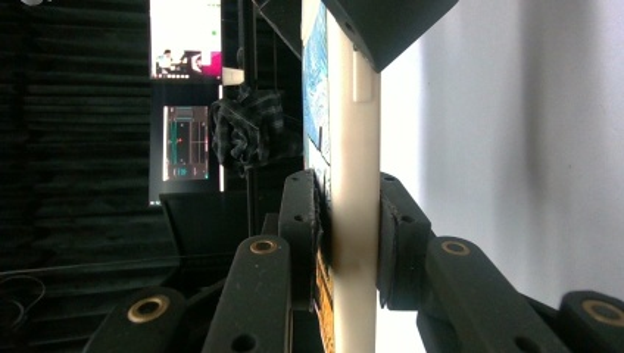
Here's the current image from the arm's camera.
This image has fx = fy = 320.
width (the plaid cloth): 25.4 centimetres
